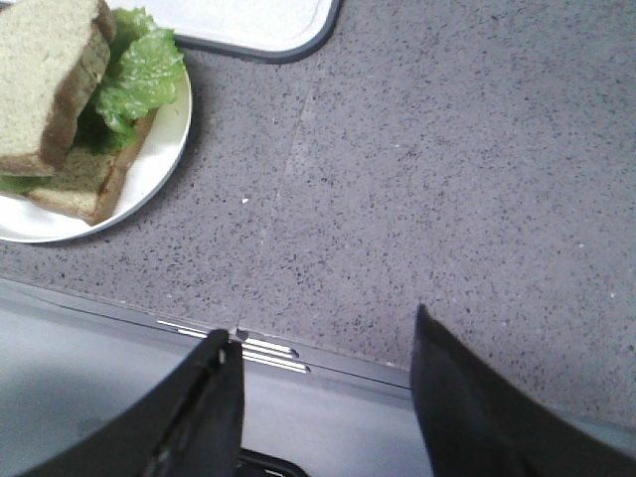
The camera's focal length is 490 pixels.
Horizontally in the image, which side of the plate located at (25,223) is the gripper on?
right
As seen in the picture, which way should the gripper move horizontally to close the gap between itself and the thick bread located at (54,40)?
left
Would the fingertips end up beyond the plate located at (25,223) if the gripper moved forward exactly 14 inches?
yes
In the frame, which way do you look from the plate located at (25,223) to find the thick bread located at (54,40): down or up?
up
